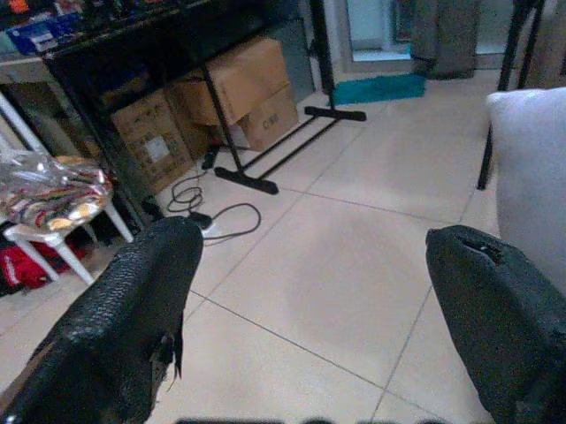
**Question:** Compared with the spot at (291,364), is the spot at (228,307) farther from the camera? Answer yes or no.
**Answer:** yes

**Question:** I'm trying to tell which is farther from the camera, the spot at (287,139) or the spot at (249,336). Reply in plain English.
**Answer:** Of the spot at (287,139) and the spot at (249,336), the more remote from the camera is the spot at (287,139).

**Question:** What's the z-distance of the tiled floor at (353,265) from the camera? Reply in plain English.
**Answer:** From where the picture was taken, the tiled floor at (353,265) is about 104.3cm away.

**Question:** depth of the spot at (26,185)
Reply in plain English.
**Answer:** The estimated depth of the spot at (26,185) from the camera is 101.2cm.

